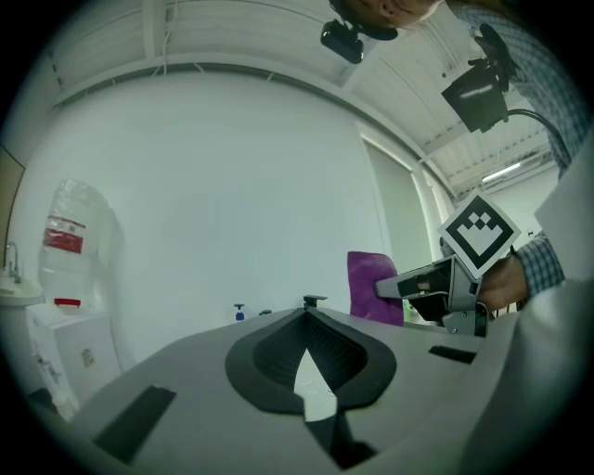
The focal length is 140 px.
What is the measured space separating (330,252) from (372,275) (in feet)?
1.769

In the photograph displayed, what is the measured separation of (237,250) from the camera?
560 mm

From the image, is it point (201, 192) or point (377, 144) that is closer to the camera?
point (201, 192)

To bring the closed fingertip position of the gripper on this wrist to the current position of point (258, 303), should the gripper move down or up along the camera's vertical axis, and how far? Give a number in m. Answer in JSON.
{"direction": "down", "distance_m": 0.230}

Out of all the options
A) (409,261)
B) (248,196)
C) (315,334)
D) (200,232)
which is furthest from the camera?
(409,261)

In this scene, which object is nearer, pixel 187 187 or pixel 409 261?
pixel 187 187

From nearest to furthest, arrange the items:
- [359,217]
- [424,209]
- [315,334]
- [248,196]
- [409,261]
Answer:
[315,334] < [248,196] < [359,217] < [409,261] < [424,209]

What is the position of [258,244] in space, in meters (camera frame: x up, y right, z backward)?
(-0.035, -0.179, -0.601)

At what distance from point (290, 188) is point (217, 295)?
614 millimetres

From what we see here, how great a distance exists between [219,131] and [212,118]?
0.501 ft

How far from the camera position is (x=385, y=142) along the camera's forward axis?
1548mm

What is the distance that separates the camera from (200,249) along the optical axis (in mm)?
501

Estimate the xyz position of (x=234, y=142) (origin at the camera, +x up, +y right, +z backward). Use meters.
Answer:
(0.532, -0.366, -0.662)

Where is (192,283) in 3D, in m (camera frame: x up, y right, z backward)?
(-0.186, -0.421, -0.461)

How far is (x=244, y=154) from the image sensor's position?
0.669 metres

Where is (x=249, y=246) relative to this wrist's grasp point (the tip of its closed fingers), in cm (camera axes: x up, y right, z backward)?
(1.1, -22.4, -47.3)

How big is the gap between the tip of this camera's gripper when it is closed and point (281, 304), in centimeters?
53.7

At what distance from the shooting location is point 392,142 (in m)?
1.573

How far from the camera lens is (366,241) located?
871mm

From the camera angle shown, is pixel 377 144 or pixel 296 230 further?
pixel 377 144

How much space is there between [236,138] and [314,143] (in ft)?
1.752

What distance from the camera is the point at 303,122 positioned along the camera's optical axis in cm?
91.6

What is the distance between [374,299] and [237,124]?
106.8 cm

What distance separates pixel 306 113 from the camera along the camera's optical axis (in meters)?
0.970

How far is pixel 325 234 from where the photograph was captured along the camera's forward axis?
753 mm

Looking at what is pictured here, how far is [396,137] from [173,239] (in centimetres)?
274.5

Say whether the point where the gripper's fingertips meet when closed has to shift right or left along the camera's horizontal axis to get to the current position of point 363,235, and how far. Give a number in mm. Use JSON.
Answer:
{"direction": "right", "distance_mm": 414}
